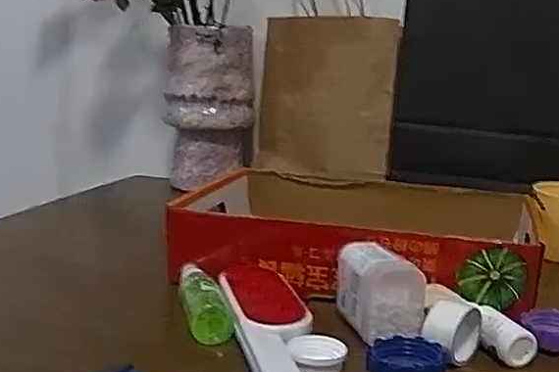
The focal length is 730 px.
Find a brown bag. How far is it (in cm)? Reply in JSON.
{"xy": [326, 94], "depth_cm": 101.5}
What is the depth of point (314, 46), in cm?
102.2
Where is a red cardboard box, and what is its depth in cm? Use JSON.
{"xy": [228, 239], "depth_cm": 62.5}
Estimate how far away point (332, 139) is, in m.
1.011
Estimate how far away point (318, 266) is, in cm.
62.0
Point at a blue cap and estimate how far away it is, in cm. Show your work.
Pixel: (407, 361)
Edges: (366, 362), (449, 366)
Size in pixels = √((449 - 366)² + (366 - 362)²) = 83 px
True size ≈ 5.5 cm
Depth = focal length × true size / size in pixels = 730 × 5.5 / 83 = 48.4 cm
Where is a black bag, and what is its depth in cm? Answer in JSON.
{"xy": [493, 79], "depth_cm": 91.9}
